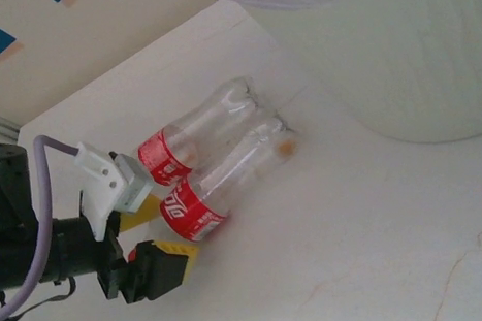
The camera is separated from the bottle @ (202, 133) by 464 mm.
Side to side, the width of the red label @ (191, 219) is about 58 mm.
